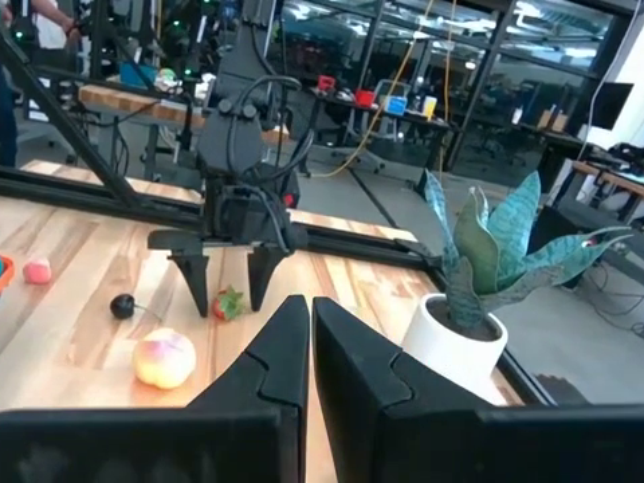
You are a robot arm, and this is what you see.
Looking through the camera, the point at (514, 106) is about 459 centimeters away.
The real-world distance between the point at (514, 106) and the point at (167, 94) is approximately 398 centimeters.
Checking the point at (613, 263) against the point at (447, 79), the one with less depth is the point at (613, 263).
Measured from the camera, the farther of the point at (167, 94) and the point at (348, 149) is the point at (348, 149).
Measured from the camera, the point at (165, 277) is 53 centimeters away.
